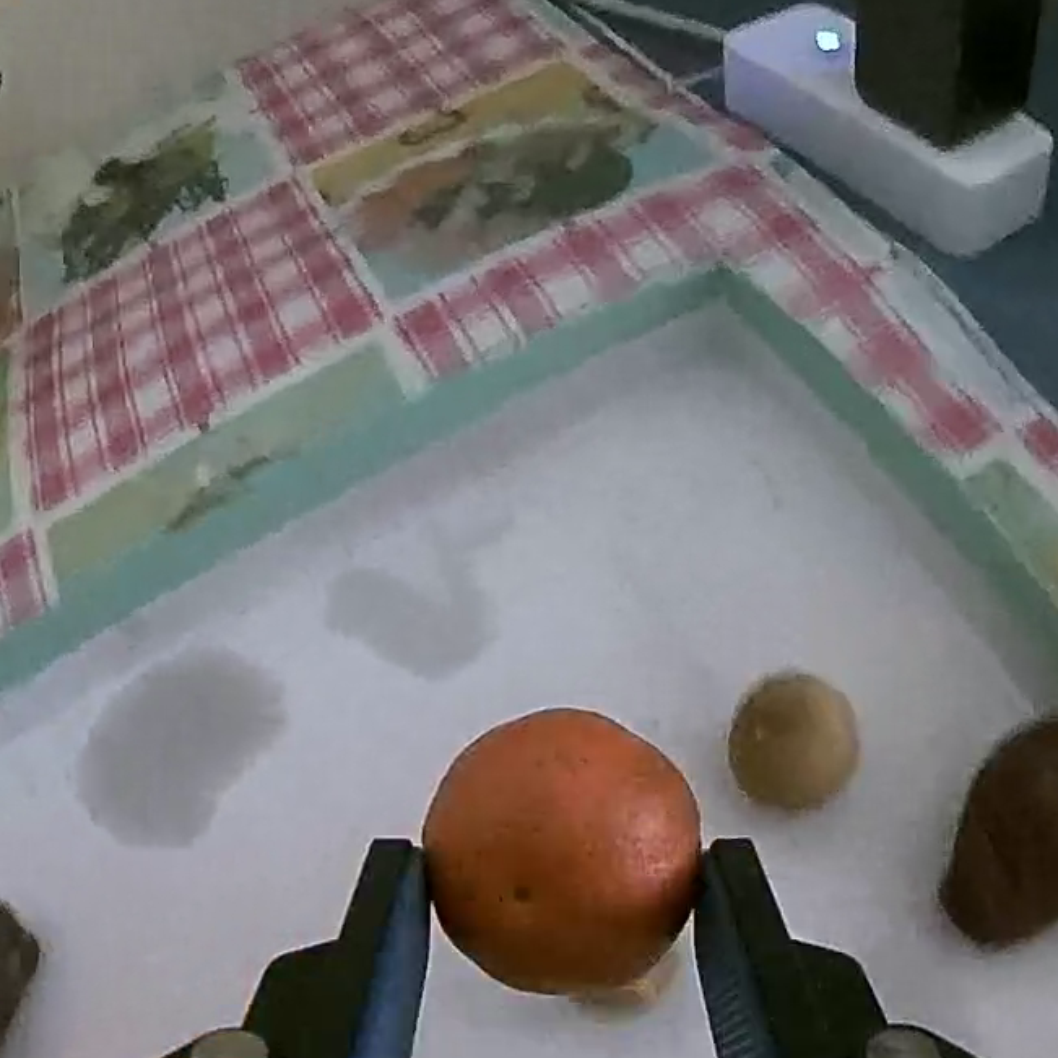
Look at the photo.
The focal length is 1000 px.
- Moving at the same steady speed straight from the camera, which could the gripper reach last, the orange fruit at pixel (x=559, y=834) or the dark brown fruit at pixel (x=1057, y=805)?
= the dark brown fruit
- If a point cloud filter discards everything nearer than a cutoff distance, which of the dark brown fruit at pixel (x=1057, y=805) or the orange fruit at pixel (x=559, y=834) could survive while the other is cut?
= the dark brown fruit
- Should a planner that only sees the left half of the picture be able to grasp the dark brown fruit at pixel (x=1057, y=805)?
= no
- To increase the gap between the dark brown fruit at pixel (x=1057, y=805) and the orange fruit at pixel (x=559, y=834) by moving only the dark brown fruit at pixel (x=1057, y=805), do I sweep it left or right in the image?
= right
